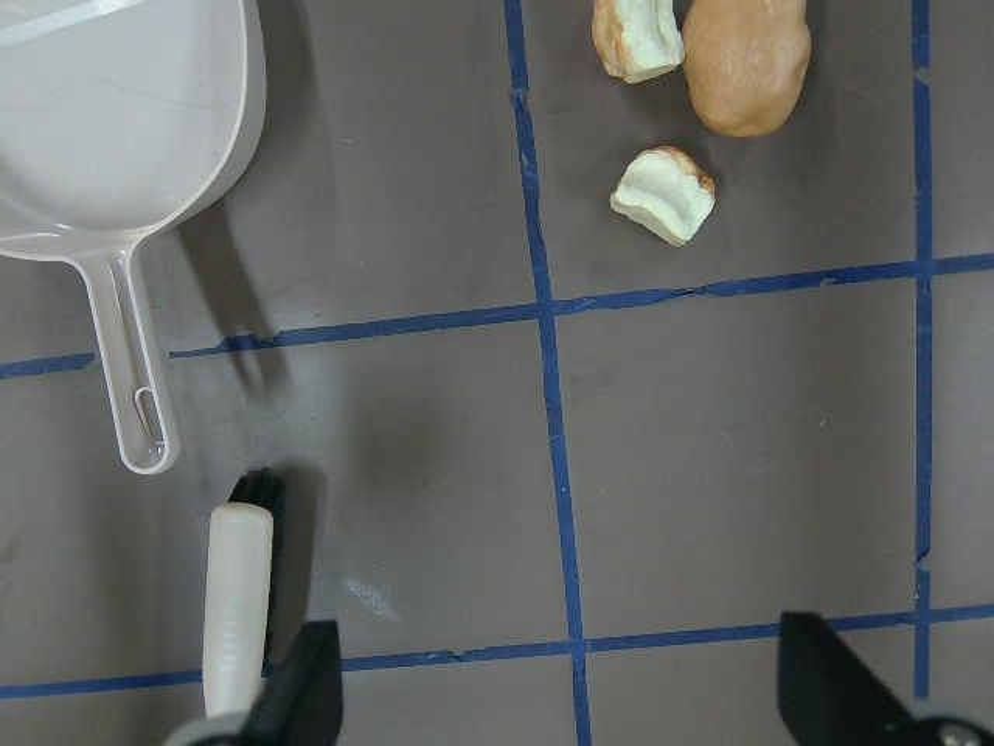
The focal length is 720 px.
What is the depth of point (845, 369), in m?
0.461
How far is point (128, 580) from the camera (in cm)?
51.2
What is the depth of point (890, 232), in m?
0.444
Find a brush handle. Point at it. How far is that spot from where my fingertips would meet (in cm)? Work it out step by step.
Where the fingertips would meet: pixel (553, 633), depth ≈ 16.0 cm
Brush handle: pixel (239, 555), depth ≈ 44.1 cm
Forward = object depth − fingertip depth = 44.1 − 16.0 = 28.1 cm
Right of the fingertips ≈ -17.1 cm
Down from the fingertips ≈ 5.4 cm
Straight-line distance = √(forward² + right² + down²) = √(28.1² + (-17.1)² + 5.4²) = 33.3 cm
